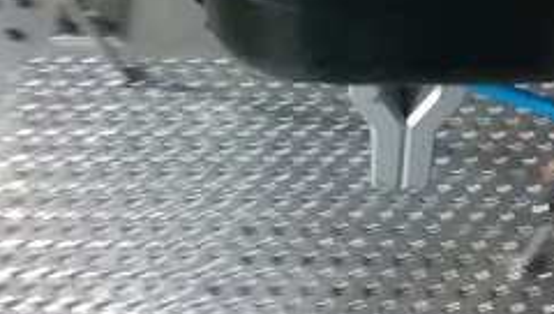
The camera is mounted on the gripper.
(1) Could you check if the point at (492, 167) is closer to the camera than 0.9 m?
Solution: Yes
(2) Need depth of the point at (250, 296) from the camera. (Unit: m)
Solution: Around 0.458 m
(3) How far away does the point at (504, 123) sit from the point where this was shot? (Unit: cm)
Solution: Around 48.1 cm
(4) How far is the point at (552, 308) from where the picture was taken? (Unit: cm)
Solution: Around 42.6 cm
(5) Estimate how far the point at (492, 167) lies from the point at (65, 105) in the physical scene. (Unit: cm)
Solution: Around 31.1 cm
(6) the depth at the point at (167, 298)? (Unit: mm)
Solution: Around 461 mm
